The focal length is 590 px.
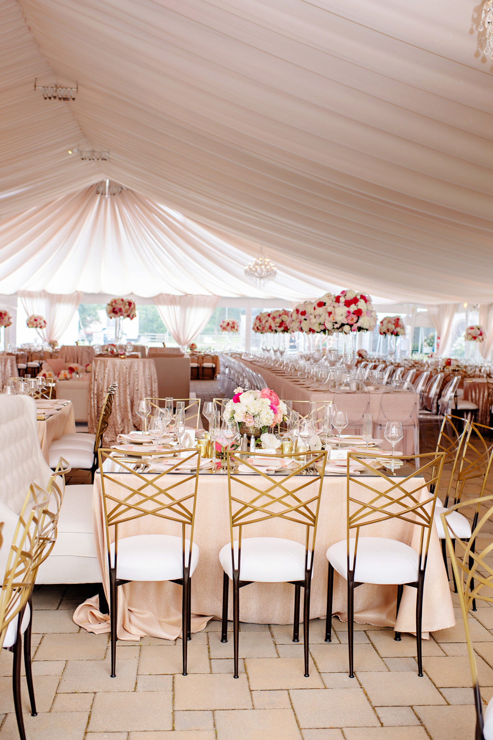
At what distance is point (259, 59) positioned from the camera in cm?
332

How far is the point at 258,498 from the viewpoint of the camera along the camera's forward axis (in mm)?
2379

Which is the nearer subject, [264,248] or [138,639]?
[138,639]

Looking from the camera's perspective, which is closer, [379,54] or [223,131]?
[379,54]

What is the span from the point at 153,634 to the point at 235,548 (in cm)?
61

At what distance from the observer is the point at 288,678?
7.95 feet

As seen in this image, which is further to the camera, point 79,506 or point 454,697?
point 79,506

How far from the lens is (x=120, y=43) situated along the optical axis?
3.95 m

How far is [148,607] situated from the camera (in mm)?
2836

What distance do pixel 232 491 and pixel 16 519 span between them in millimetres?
943

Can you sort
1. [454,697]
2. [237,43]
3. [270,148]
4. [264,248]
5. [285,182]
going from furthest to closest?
[264,248] > [285,182] > [270,148] > [237,43] > [454,697]

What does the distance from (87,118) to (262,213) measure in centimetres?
236

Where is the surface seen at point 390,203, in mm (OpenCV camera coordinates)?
(1282, -1482, 5254)

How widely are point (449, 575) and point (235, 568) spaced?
66.9 inches

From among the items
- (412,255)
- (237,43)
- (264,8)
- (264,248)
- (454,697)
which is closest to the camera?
(454,697)

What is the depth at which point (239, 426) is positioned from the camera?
317cm

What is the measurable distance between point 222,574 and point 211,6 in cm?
278

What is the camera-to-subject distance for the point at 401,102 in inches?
125

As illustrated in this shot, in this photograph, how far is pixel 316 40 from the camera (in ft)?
9.45

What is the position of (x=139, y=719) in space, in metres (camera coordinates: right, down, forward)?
(-0.39, 1.27, 2.13)

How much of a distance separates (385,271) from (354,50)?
670cm

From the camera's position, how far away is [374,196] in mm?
4988

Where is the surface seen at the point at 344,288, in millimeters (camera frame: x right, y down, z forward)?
(2496, -2078, 15039)
